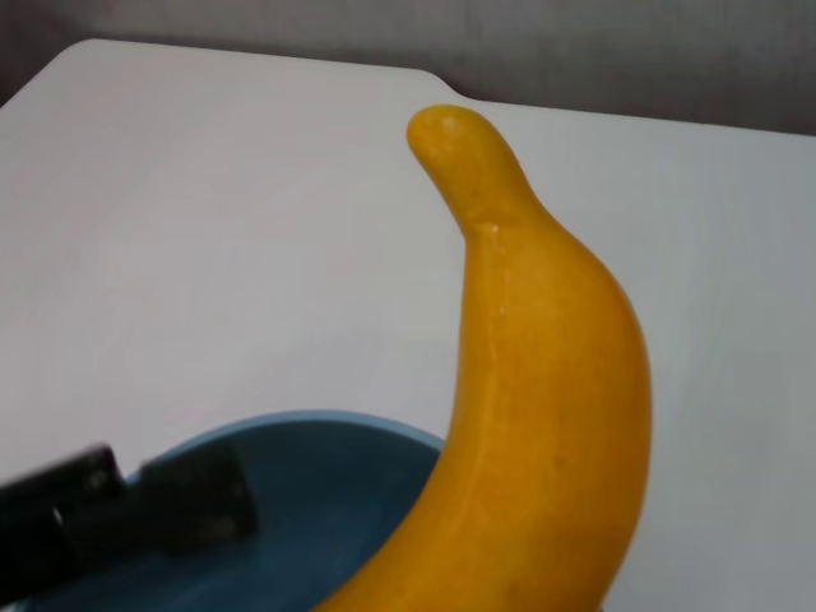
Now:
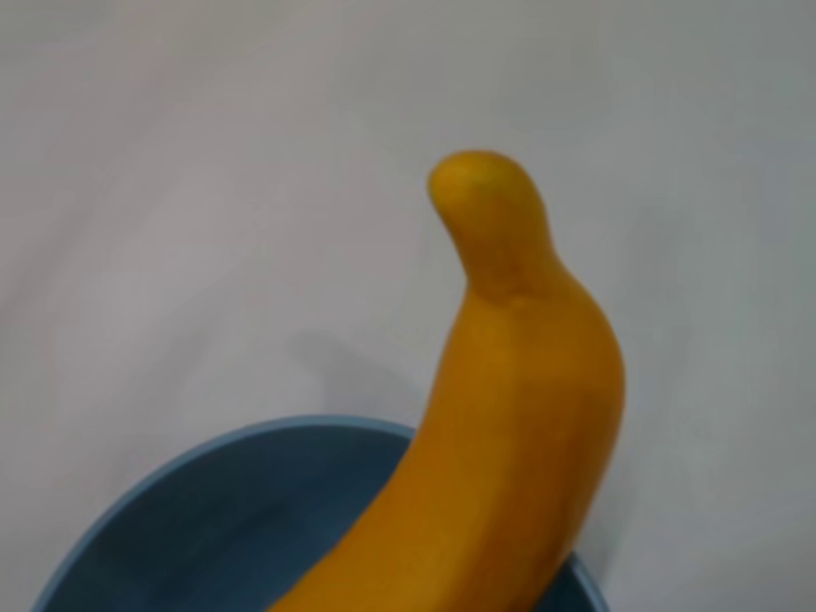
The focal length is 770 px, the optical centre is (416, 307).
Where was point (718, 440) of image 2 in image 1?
out of view
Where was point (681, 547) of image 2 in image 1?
out of view
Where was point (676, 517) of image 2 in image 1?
out of view
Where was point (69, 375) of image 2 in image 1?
out of view
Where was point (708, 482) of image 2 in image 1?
out of view
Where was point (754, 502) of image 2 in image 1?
out of view
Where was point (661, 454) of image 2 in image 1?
out of view
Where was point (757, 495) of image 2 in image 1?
out of view
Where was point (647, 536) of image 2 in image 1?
out of view
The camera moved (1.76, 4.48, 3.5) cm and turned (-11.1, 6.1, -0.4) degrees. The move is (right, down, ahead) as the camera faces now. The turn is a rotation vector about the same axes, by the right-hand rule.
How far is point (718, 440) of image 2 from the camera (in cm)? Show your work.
In image 1: out of view, so can't triangulate
Depth by eye ≈ 23.8 cm
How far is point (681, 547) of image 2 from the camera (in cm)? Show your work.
In image 1: out of view, so can't triangulate
Depth by eye ≈ 22.7 cm
